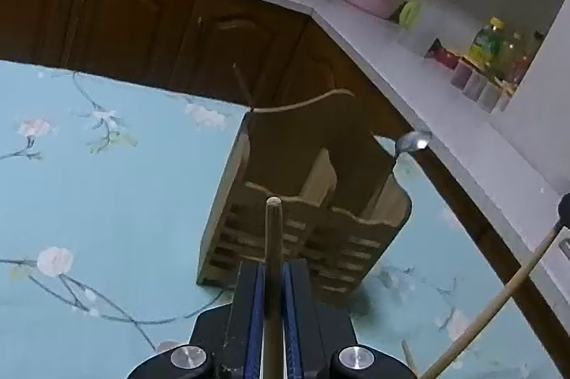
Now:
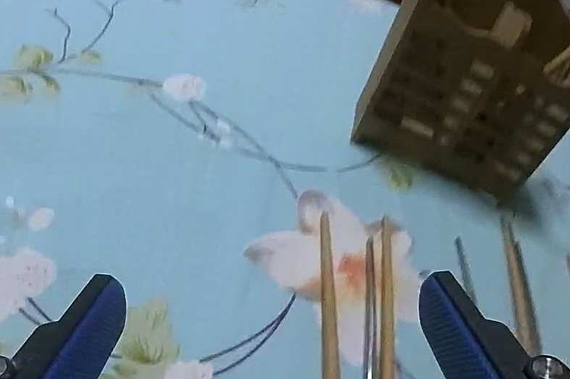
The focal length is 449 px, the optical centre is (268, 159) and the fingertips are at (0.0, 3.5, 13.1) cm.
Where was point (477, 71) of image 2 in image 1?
[292, 226]
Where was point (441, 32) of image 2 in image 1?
[256, 203]
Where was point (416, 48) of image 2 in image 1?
[237, 215]
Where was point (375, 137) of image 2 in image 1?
[216, 279]
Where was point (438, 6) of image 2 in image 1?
[251, 184]
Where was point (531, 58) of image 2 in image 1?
[338, 210]
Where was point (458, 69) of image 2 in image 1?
[275, 227]
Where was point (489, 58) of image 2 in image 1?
[300, 217]
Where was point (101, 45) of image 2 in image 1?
out of view
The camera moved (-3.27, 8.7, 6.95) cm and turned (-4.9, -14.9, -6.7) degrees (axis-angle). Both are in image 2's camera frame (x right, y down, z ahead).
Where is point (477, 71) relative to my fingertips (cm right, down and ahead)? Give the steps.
Same point in image 1: (292, 226)
Lens distortion: too large to triangulate
Estimated depth ≈ 26.5 cm
Right of the camera ≈ 13.6 cm
Down from the camera ≈ -5.7 cm
Offset = (right, down, depth) − fingertips = (13.6, -5.7, 26.5) − (0.0, 3.5, 13.1) = (13.6, -9.2, 13.4) cm
Between the fingers? no
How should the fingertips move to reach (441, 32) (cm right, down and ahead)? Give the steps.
Same point in image 1: (256, 203)
Lens distortion: too large to triangulate
Estimated depth ≈ 25.6 cm
Right of the camera ≈ 10.8 cm
Down from the camera ≈ -7.9 cm
Offset = (right, down, depth) − fingertips = (10.8, -7.9, 25.6) − (0.0, 3.5, 13.1) = (10.8, -11.4, 12.5) cm
Between the fingers? no
